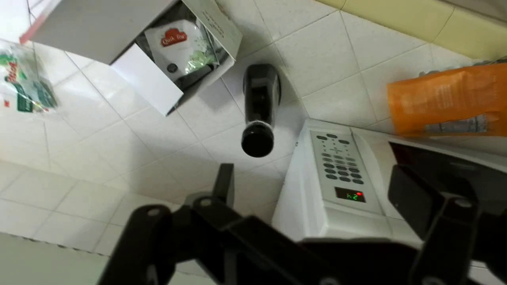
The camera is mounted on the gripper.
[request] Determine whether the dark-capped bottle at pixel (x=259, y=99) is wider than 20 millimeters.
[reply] yep
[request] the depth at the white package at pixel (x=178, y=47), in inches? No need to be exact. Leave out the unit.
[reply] 15
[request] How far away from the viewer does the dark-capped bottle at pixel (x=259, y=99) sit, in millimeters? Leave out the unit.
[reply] 407
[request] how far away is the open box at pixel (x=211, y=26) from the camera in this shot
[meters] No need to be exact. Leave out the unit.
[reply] 0.35
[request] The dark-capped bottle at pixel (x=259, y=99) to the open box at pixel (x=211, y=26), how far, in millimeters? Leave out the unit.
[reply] 113
